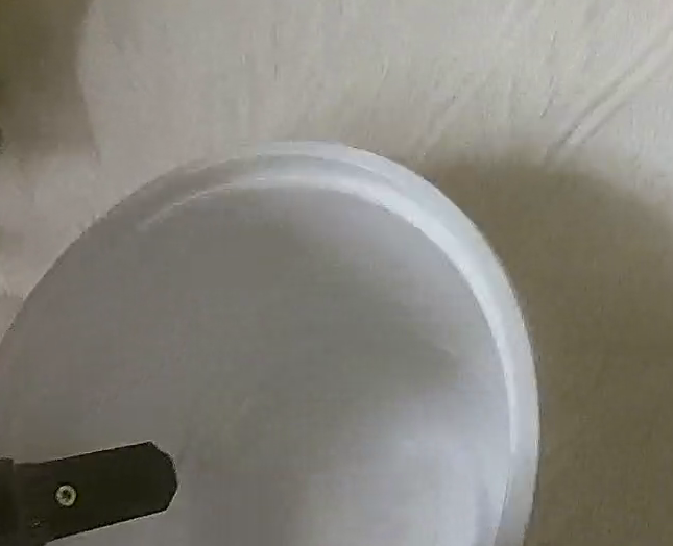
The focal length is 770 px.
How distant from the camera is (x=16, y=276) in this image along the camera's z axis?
303 mm

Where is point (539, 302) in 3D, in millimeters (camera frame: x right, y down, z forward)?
(56, 8, 209)

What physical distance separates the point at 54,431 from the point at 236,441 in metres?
0.044

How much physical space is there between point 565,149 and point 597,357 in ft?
0.191

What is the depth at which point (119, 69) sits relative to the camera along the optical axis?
0.884ft

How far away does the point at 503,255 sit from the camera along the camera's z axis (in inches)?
8.57

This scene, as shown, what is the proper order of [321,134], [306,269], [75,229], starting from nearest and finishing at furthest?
[306,269], [321,134], [75,229]

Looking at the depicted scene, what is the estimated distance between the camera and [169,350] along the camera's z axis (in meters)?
0.177

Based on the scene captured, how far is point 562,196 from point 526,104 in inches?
1.09

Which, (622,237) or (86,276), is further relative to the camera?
(622,237)

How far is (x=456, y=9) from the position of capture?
0.697ft

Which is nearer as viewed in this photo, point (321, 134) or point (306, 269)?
point (306, 269)

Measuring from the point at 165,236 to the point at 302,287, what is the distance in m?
0.033

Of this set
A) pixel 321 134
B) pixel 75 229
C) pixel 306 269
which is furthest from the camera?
pixel 75 229

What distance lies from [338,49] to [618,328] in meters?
0.116

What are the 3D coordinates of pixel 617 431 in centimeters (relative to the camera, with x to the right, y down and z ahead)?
(7.2, 4.0, 18.7)

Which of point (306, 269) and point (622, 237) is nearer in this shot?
point (306, 269)

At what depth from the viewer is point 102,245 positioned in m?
0.171

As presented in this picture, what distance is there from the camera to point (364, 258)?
155 millimetres

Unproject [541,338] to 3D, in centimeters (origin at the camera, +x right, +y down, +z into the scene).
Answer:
(5.6, 1.7, 20.6)

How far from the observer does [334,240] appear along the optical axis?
15.7cm

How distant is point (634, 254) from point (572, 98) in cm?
4.6

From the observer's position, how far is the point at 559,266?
208 mm
